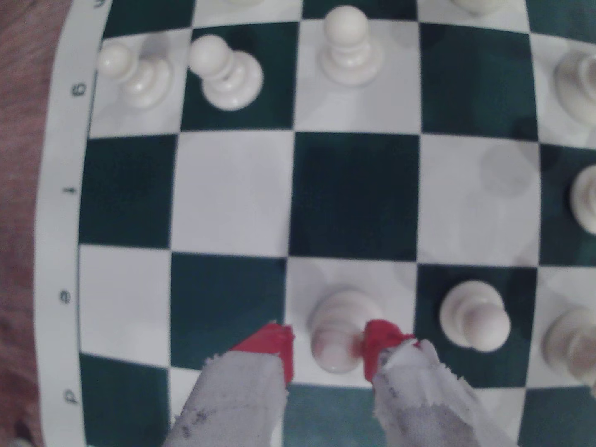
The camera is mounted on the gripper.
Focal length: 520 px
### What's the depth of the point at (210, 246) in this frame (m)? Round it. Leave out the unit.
0.15

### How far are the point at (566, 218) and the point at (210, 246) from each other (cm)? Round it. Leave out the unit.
11

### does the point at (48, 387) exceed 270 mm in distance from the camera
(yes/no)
no

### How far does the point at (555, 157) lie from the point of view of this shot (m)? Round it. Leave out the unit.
0.14

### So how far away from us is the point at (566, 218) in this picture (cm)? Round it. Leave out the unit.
13

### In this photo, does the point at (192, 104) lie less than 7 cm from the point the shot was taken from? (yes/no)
no

